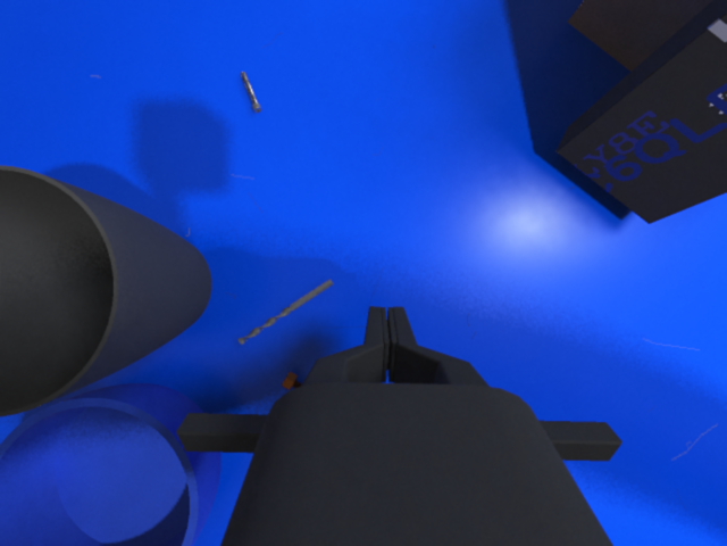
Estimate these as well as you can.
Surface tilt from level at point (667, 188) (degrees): 67 deg
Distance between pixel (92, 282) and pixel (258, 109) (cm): 12.7 centimeters
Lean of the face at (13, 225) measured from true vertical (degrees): 6 deg
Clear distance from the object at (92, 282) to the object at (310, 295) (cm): 2.3 centimeters
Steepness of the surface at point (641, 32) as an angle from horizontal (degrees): 90 deg
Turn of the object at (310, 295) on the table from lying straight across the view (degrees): 33 deg
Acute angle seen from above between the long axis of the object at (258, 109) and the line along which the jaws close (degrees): 67 deg
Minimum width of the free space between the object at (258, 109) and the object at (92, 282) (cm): 7.8 centimeters
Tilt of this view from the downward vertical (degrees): 2 deg
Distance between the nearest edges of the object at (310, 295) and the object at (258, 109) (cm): 10.1 centimeters
